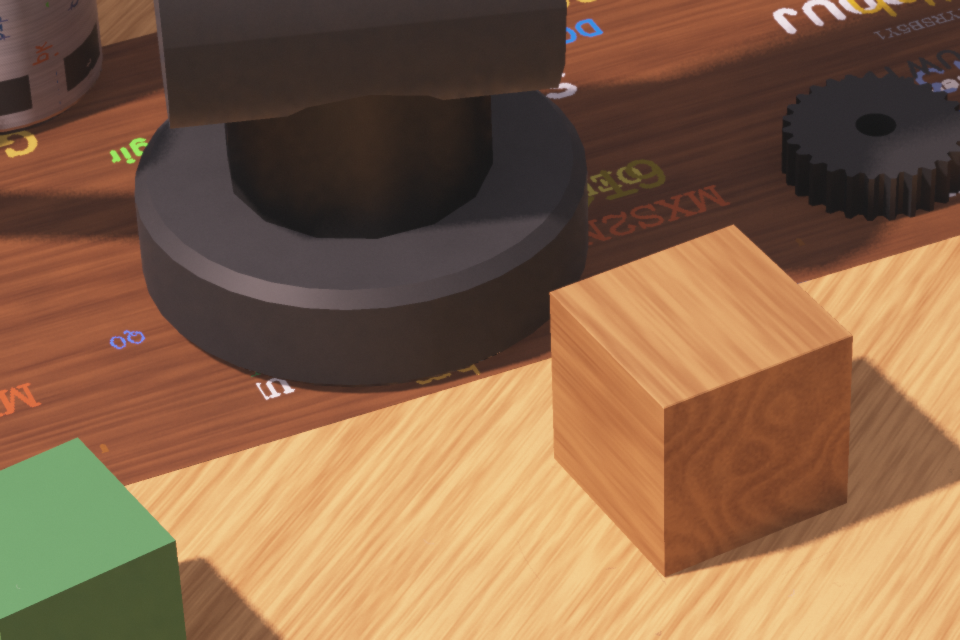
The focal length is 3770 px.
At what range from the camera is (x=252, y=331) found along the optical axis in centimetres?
107.4

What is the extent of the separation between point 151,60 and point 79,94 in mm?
35

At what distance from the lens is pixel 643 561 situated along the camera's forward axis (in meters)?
1.019

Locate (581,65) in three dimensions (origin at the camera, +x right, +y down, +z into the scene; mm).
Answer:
(33, -82, 1210)

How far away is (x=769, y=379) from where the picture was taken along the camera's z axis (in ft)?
3.255

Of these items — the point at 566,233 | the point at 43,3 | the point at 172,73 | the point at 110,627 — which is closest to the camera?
the point at 110,627

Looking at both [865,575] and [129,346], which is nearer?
[865,575]

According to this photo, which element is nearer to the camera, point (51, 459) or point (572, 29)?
point (51, 459)

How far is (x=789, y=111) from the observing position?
1.160 meters

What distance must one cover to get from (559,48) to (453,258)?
0.072 meters

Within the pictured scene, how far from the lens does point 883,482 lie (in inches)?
41.02

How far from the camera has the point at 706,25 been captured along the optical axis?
1.227 metres

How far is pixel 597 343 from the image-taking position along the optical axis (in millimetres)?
1002

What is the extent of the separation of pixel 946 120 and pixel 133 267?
0.824 ft

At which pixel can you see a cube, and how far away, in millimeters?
(700, 398), 983 millimeters

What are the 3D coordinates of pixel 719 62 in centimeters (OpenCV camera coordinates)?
(7.7, -8.3, 120.9)

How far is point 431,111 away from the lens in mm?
1062
